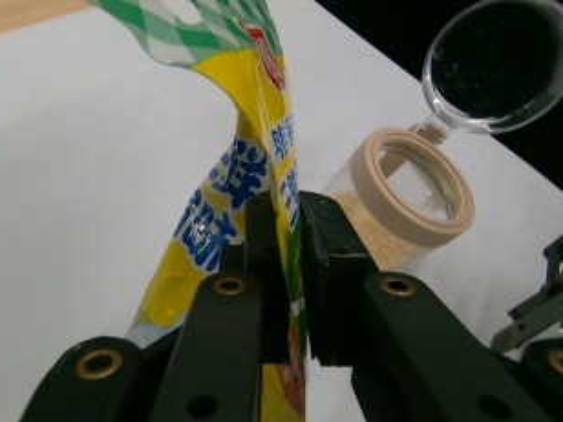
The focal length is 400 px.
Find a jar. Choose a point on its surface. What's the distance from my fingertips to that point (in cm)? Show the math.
Where the fingertips would meet: at (284, 226), depth ≈ 11.2 cm
Jar: at (384, 209), depth ≈ 22.0 cm
Ahead = object depth − fingertip depth = 22.0 − 11.2 = 10.8 cm
Right of the fingertips ≈ 6.6 cm
Down from the fingertips ≈ -0.8 cm
Total distance = √(ahead² + right² + down²) = √(10.8² + 6.6² + (-0.8)²) = 12.7 cm
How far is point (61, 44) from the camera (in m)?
0.315
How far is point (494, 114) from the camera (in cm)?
24.6
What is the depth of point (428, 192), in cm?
27.1
